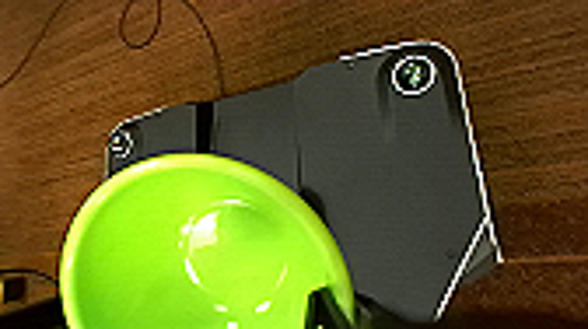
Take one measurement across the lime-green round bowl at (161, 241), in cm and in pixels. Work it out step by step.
Physical size ≈ 12.2 cm
Edge pixels: (68, 241), (330, 241)
Size in the image = 330 - 68 = 262 px
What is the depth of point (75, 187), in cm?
101.1
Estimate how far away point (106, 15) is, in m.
0.94
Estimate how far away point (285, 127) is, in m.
0.54
